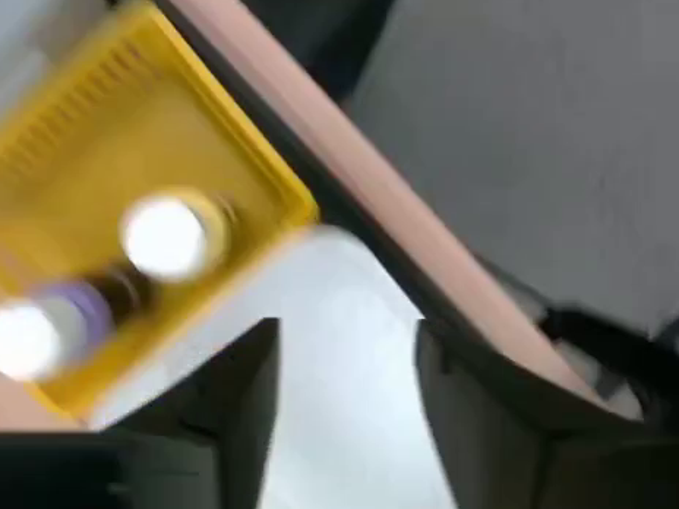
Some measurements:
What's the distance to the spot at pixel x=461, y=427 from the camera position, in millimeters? Somewhere near 83 millimeters.
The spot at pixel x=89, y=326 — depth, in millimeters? Depth: 182 millimeters.
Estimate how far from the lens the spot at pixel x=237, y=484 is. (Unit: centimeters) That's 6.7 centimeters.
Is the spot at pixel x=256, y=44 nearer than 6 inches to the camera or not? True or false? False
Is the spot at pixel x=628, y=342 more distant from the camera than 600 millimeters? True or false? False
